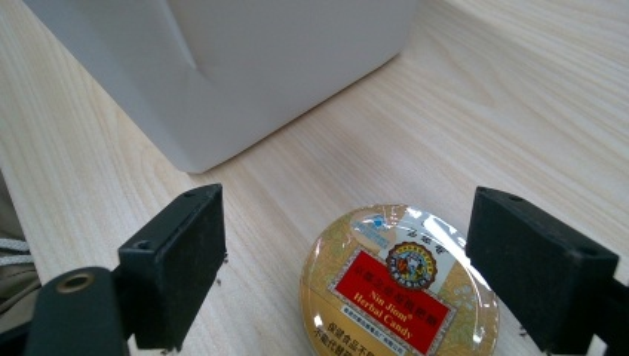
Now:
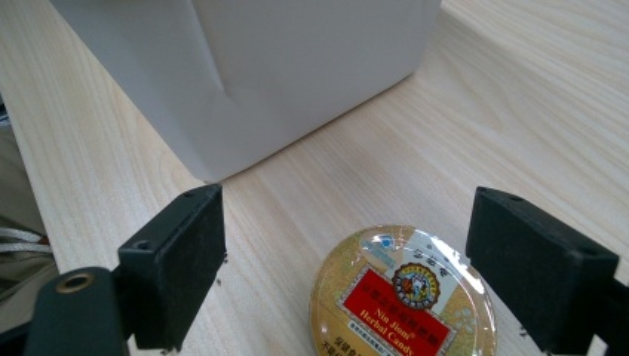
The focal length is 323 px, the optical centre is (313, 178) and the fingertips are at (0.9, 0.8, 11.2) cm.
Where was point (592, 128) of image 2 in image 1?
[586, 99]
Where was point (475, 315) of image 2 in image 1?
[475, 292]
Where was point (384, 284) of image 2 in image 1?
[378, 265]
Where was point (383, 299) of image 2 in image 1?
[377, 281]
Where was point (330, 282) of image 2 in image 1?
[320, 266]
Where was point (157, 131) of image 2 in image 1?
[138, 125]
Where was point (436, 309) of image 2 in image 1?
[434, 288]
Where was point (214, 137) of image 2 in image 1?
[193, 123]
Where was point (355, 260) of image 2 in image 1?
[346, 242]
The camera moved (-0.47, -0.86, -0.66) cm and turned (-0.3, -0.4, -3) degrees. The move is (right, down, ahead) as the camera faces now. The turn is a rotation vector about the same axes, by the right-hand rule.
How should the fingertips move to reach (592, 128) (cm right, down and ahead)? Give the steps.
Match in image 1: (586, 99)
Lens distortion: small
With the camera's turn undone = (586, 99) rotated by (0.3, 0.4, 3) degrees = (594, 111)
Shift in y = 111 - 128 = -17 px
Pixels from centre = 111 - 178 = -67 px
Depth = (focal length · move down - pixels from centre · move ahead) / shift = (323 · (-0.86) - (-67) · (-0.66)) / (-17) = (-277.78 - 44.22) / (-17) = -322 / (-17) = 18.9 cm
Right of the camera ≈ 16.5 cm
Down from the camera ≈ -3.0 cm
Offset = (right, down, depth) - fingertips = (16.5, -3.0, 18.9) - (0.9, 0.8, 11.2) = (15.6, -3.8, 7.7) cm
Between the fingers? no
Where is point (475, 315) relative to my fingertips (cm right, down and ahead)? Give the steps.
Match in image 1: (475, 292)
Lens distortion: small
With the camera's turn undone = (475, 292) rotated by (0.3, 0.4, 3) degrees = (471, 299)
Shift in y = 299 - 315 = -16 px
Pixels from centre = 299 - 178 = 121 px
Depth = (focal length · move down - pixels from centre · move ahead) / shift = (323 · (-0.86) - 121 · (-0.66)) / (-16) = (-277.78 - (-79.86)) / (-16) = -197.92 / (-16) = 12.4 cm
Right of the camera = (x - centre x) · depth / focal length = (475 - 313) · 12.4 / 323 = 6.2 cm
Down from the camera = (y - centre y) · depth / focal length = (315 - 178) · 12.4 / 323 = 5.3 cm
Offset = (right, down, depth) - fingertips = (6.2, 5.3, 12.4) - (0.9, 0.8, 11.2) = (5.3, 4.5, 1.2) cm
Between the fingers? no
